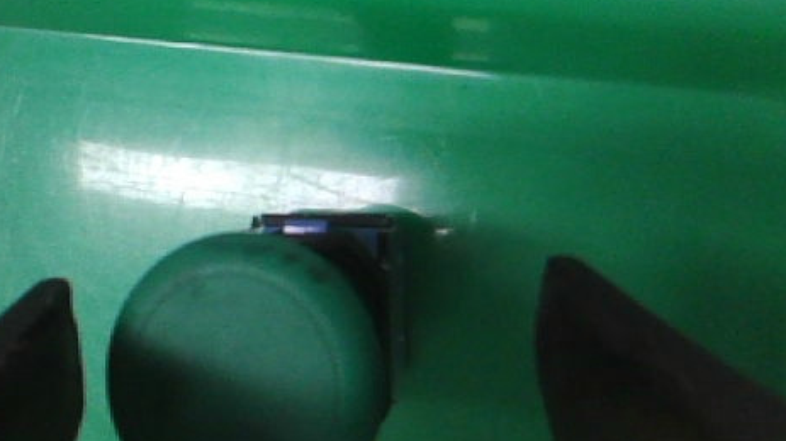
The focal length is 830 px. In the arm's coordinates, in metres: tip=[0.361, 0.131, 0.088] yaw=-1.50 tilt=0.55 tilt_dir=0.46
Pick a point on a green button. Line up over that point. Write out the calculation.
Green button: pixel (248, 377)
Going straight down, the gripper lands at: (320, 333)
Offset right in the picture: about -0.007 m
Offset up in the picture: about -0.004 m
Picture right, in the arm's axes = (cos(yaw), sin(yaw)) = (cos(-1.50), sin(-1.50)) = (0.071, -0.997)
Picture up, in the arm's axes = (-sin(yaw), cos(yaw)) = (0.997, 0.071)
Move = offset right * picture right + offset up * picture up = -0.007 * (0.071, -0.997) + (-0.004) * (0.997, 0.071) = (-0.004, 0.007) m
Target = tip + move = (0.361, 0.131) + (-0.004, 0.007) = (0.357, 0.138) m
Distance to move = sqrt((-0.004)^2 + 0.007^2) = 0.008 m
Lined up before moving (within 0.02 m)? 0.008 < 0.02, so yes
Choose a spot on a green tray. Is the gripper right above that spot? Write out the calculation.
Green tray: pixel (97, 97)
Going straight down, the gripper lands at: (320, 333)
Offset right in the picture: about -0.070 m
Offset up in the picture: about 0.047 m
Picture right, in the arm's axes = (cos(yaw), sin(yaw)) = (cos(-1.50), sin(-1.50)) = (0.071, -0.997)
Picture up, in the arm's axes = (-sin(yaw), cos(yaw)) = (0.997, 0.071)
Move = offset right * picture right + offset up * picture up = -0.070 * (0.071, -0.997) + 0.047 * (0.997, 0.071) = (0.042, 0.073) m
Target = tip + move = (0.361, 0.131) + (0.042, 0.073) = (0.403, 0.204) m
Distance to move = sqrt(0.042^2 + 0.073^2) = 0.084 m
Lined up (within 0.02 m)? 0.084 >= 0.02, so no
